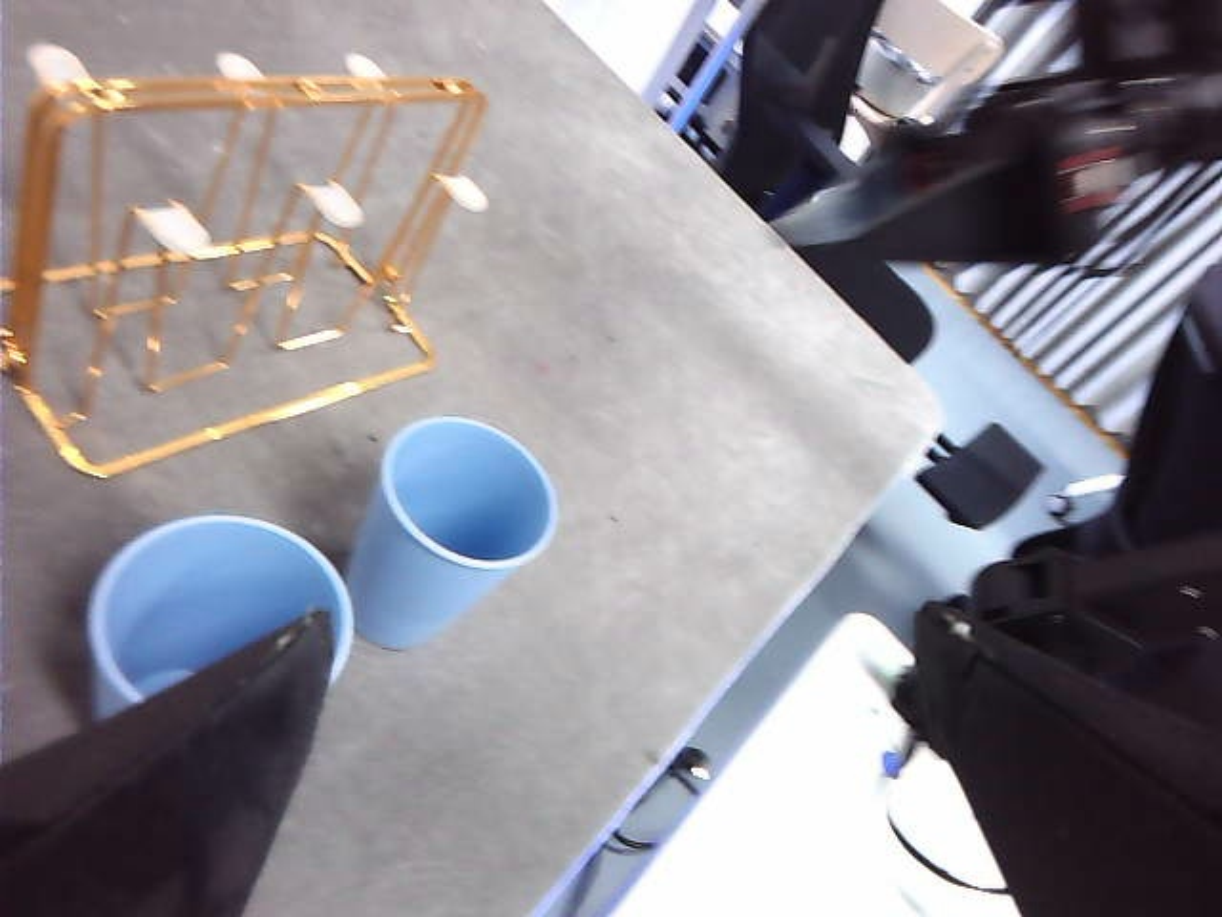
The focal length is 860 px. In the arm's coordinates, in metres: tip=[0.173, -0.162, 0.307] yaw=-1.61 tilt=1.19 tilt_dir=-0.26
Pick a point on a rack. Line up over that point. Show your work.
Rack: at (249, 86)
Going straight down, the gripper lands: below the picture
Gap right in the picture ≈ -0.126 m
Gap up in the picture ≈ 0.327 m
Picture right, in the arm's axes = (cos(yaw), sin(yaw)) = (cos(-1.61), sin(-1.61)) = (-0.039, -0.999)
Picture up, in the arm's axes = (-sin(yaw), cos(yaw)) = (0.999, -0.039)
Move = gap right · picture right + gap up · picture up = -0.126 · (-0.039, -0.999) + 0.327 · (0.999, -0.039) = (0.332, 0.113) m
Goal = tip + move = (0.173, -0.162) + (0.332, 0.113) = (0.505, -0.049) m
Length of the move = √(0.332² + 0.113²) = 0.351 m
Lined up before moving (within 0.02 m)? 0.351 ≥ 0.02, so no
